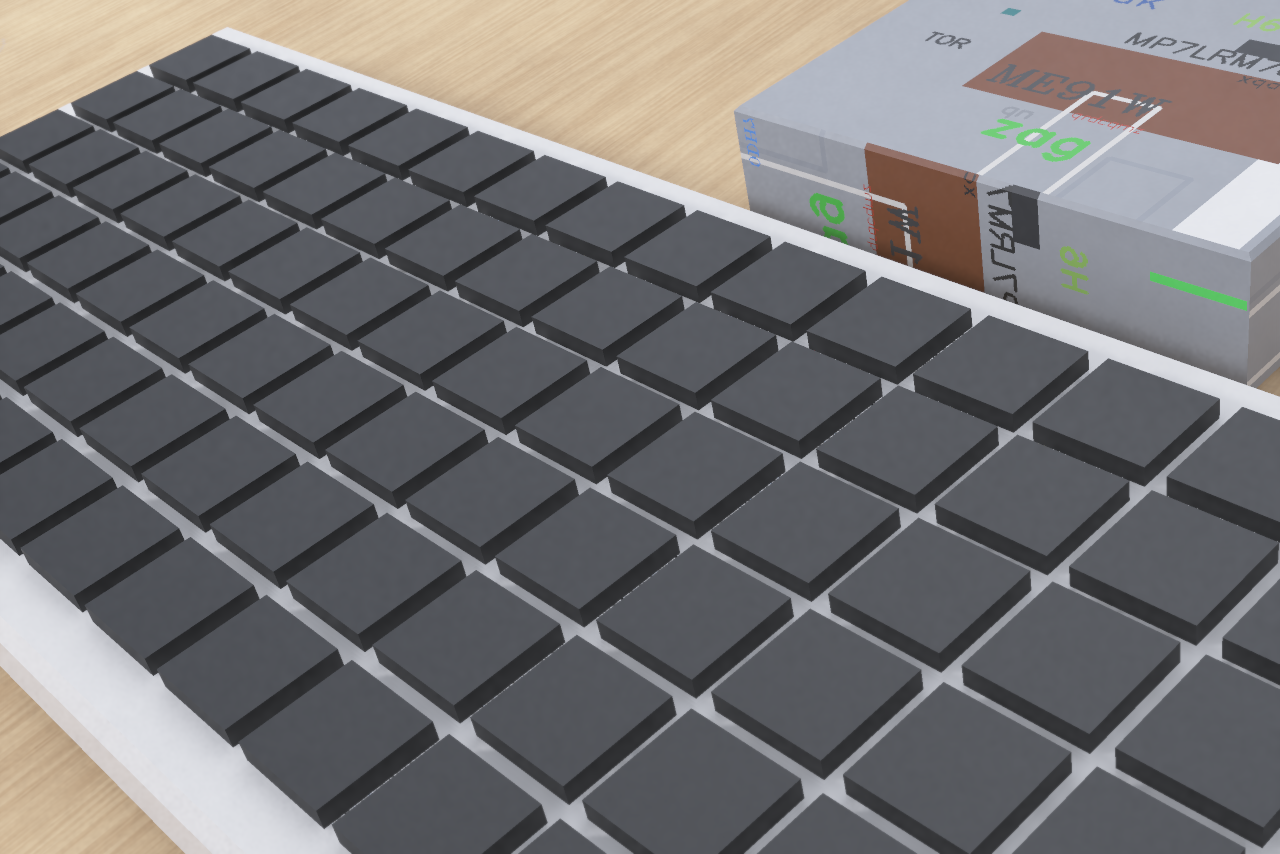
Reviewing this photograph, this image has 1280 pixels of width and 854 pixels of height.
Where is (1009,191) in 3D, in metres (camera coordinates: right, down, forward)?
(0.053, -0.034, 0.244)

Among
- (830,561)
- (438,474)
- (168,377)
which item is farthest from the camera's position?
(168,377)

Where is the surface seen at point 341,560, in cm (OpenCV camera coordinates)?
(-3.8, 1.7, 21.3)

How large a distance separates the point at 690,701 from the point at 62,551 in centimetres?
9.2

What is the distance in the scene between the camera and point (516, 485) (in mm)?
219

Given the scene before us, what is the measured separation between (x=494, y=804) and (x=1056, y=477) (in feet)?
0.252

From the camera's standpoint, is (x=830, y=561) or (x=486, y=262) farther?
(x=486, y=262)

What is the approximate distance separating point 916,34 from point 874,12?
70mm

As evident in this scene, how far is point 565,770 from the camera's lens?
0.178m

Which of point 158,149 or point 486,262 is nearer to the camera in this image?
point 486,262

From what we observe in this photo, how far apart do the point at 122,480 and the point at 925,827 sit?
0.132 meters

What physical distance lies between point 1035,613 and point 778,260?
0.084 meters

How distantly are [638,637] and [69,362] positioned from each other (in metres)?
0.121

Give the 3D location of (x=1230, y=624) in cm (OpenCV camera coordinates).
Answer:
(6.3, 2.1, 18.1)

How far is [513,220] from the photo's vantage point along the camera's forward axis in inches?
11.02

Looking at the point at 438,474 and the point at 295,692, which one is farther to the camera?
the point at 438,474

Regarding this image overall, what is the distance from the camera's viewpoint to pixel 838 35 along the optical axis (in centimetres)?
35.0

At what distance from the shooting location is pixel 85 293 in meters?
0.283

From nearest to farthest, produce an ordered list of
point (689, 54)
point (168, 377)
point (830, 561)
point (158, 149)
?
point (830, 561)
point (168, 377)
point (158, 149)
point (689, 54)

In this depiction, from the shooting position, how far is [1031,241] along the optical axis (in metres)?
0.246

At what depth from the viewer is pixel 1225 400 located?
8.32 inches

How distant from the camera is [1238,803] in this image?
0.523ft

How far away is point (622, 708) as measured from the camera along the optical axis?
184 mm
